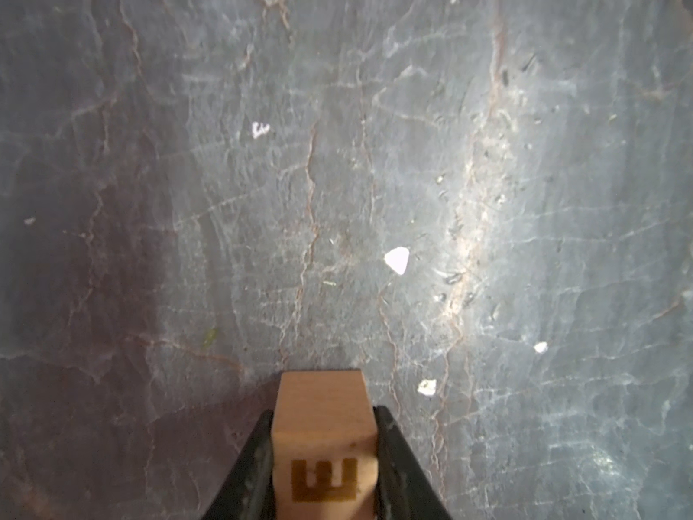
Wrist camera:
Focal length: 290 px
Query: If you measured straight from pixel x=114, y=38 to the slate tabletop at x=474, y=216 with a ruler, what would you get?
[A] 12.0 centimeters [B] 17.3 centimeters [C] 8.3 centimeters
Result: A
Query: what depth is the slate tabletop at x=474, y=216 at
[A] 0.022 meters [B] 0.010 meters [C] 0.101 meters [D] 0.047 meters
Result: C
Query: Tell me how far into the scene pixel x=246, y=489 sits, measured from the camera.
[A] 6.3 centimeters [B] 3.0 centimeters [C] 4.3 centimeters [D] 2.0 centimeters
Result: A
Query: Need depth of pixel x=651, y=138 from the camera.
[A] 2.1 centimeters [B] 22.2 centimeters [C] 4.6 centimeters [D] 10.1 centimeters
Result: D
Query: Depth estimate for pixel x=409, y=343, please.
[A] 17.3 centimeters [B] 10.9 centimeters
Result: B
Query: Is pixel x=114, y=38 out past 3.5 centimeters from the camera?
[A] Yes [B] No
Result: A
